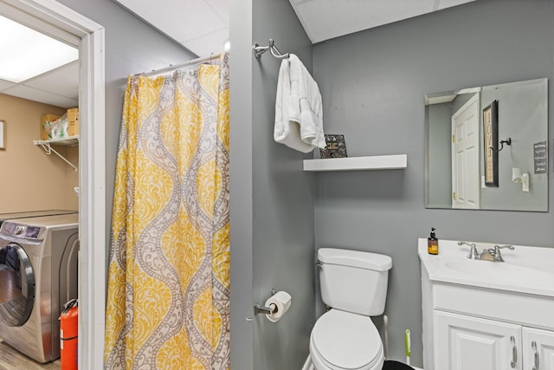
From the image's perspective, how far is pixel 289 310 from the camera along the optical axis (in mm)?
1519

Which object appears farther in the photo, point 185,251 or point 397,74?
point 397,74

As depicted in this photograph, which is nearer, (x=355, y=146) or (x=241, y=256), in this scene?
(x=241, y=256)

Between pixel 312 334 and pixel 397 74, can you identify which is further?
pixel 397 74

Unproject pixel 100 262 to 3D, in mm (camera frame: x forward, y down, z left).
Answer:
(1408, 430, 971)

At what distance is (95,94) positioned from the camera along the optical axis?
54.6 inches

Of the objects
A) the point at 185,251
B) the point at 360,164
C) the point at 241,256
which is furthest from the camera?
the point at 360,164

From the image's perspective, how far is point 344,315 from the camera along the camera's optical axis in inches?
64.7

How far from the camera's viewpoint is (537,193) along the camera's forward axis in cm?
144

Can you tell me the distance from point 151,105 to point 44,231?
1.20 meters

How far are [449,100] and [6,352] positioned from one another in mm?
3678

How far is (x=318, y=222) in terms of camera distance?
2012 mm

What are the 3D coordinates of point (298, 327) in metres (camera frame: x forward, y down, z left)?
(1.65, 0.92, -0.14)

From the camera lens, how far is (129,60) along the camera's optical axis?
158 cm

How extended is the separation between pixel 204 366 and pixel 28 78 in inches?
106

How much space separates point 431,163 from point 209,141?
55.9 inches

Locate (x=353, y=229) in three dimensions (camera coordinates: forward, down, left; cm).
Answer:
(190, 33, -57)

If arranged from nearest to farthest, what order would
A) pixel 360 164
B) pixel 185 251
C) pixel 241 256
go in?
pixel 241 256
pixel 185 251
pixel 360 164

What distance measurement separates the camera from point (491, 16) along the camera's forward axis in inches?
61.3

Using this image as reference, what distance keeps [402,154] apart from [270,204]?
41.1 inches

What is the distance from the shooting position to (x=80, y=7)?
4.37 ft

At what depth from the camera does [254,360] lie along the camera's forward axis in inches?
43.9

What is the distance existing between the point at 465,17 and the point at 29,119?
3.82 meters
